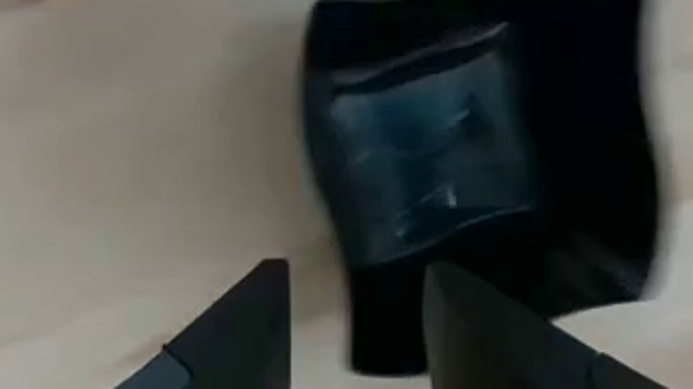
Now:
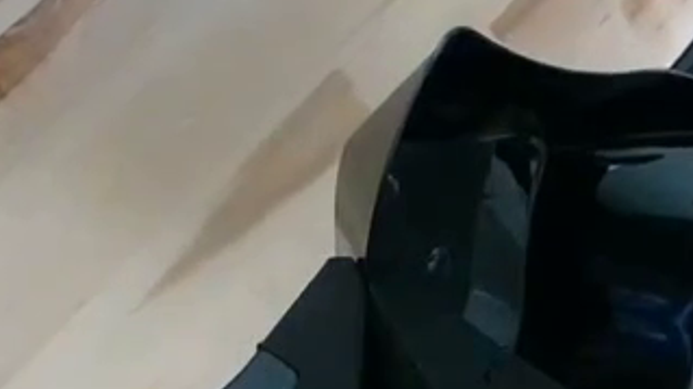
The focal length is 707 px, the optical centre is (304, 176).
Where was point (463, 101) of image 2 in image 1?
moved
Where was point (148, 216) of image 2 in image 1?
[167, 253]
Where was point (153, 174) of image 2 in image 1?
[198, 197]
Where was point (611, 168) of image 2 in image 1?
moved
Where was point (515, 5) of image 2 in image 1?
out of view
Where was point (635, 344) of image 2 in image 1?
moved
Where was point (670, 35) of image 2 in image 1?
out of view
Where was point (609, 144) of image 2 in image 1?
moved
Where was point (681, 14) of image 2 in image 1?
out of view
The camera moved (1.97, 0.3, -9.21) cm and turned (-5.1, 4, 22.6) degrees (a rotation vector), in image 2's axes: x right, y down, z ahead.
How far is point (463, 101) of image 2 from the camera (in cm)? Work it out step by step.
In image 1: it moved, so can't triangulate
Depth ≈ 12.5 cm
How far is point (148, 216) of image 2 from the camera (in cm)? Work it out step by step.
In image 1: (167, 253)
Lens distortion: small
Corrected for the turn = (167, 253) rotated by (5.1, -4, -22.6) degrees = (146, 249)
Parallax in y = 249 - 216 = 33 px
Pixels from centre = 249 - 176 = 73 px
Depth = (focal length * move down - pixels from centre * move ahead) / parallax = (707 * 0.3 - 73 * (-9.21)) / 33 = (212.1 - (-672.33)) / 33 = 884.43 / 33 = 26.8 cm
